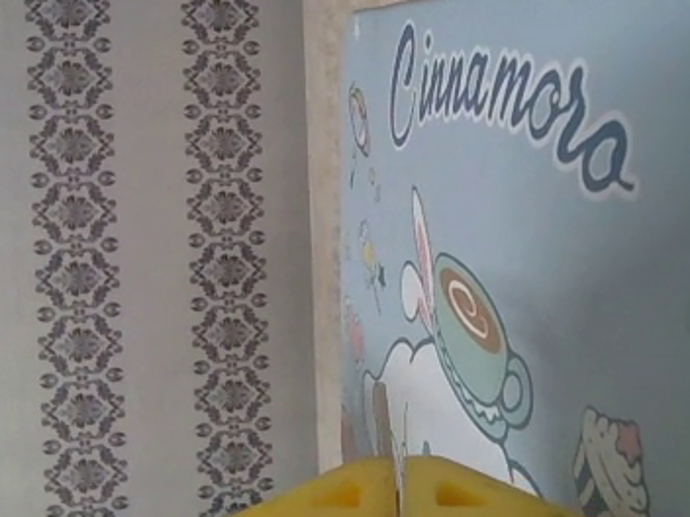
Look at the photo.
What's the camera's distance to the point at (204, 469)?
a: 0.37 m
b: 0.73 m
b
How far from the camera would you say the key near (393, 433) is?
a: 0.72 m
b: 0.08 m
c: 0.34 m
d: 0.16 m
d
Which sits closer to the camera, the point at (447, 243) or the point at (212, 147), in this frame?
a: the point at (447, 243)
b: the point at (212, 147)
a
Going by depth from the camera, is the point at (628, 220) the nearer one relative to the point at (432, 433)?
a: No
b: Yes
b
